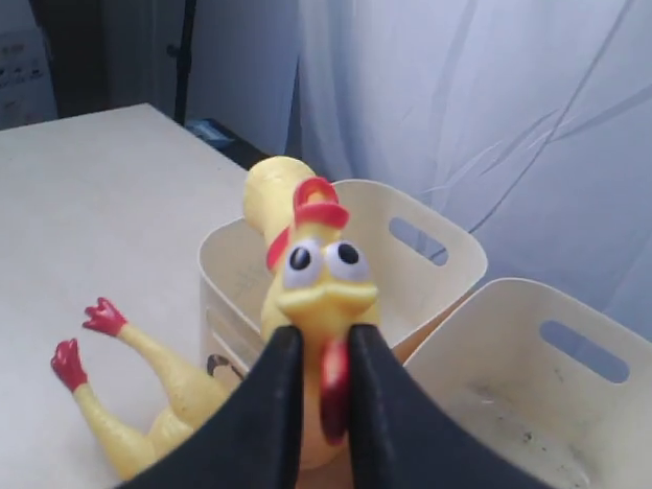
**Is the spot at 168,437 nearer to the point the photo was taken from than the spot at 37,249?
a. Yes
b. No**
a.

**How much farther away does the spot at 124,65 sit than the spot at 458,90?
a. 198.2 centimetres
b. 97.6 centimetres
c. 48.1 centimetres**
b.

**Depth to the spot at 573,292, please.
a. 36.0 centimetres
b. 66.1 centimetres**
b.

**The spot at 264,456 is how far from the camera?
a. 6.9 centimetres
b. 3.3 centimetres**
a.

